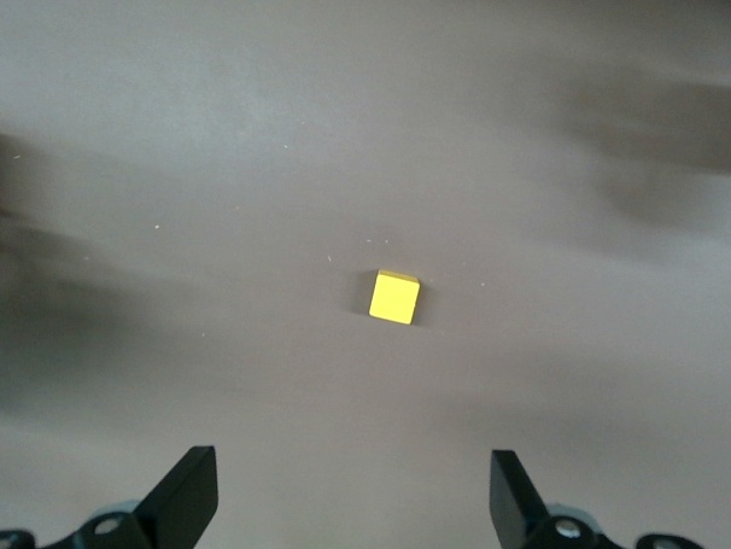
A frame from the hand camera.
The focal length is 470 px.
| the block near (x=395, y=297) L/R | right |
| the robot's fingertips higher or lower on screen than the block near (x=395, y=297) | lower |
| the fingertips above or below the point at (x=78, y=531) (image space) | above |
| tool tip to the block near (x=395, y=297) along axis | 15 in |
